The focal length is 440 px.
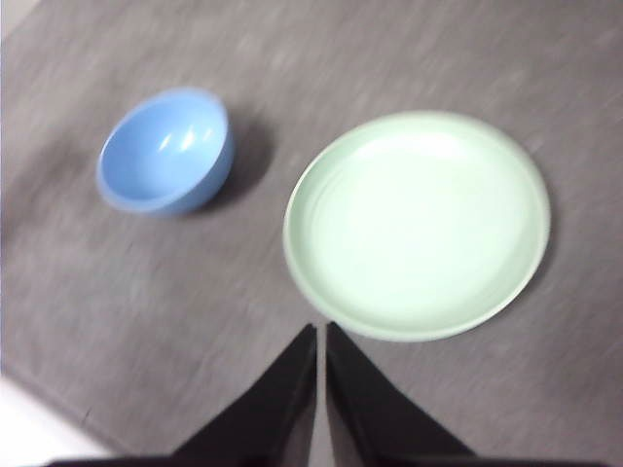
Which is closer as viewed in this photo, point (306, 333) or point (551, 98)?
point (306, 333)

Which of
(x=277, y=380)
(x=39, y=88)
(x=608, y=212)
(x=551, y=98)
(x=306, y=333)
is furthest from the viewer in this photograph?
(x=39, y=88)

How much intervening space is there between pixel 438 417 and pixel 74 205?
0.422 m

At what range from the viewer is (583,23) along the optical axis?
0.413 metres

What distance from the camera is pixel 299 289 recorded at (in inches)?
14.43

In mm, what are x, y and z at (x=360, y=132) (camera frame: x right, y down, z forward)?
(37, -89, 395)

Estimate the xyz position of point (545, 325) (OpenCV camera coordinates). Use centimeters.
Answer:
(15.6, 6.5, 30.5)

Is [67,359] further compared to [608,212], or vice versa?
[67,359]

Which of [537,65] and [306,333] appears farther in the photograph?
[537,65]

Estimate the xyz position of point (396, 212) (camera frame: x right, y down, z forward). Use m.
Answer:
(0.066, -0.017, 0.371)

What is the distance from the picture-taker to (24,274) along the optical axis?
1.487 feet

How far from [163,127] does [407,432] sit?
448 millimetres

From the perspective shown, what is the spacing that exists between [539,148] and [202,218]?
1.010ft

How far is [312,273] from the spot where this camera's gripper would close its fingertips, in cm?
23.4

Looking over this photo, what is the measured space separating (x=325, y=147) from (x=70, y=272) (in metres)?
0.282

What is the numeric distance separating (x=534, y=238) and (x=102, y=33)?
0.624m

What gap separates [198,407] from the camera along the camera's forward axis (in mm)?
343

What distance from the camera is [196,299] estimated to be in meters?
0.387

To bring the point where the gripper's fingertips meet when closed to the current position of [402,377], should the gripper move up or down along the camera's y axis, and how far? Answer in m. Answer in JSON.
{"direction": "down", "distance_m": 0.075}

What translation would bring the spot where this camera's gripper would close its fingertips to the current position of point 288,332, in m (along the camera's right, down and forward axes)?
(-0.026, 0.051, 0.229)

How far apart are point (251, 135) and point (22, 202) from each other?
0.917 ft

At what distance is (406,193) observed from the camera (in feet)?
1.235

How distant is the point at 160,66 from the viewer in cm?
55.5

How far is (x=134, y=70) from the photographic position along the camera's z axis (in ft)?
1.850

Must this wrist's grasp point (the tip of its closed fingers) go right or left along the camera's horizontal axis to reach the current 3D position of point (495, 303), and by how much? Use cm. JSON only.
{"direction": "right", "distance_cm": 12.1}

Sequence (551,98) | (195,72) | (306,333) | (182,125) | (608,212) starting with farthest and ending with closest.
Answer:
(195,72) → (182,125) → (551,98) → (608,212) → (306,333)

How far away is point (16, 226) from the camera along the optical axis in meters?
0.490
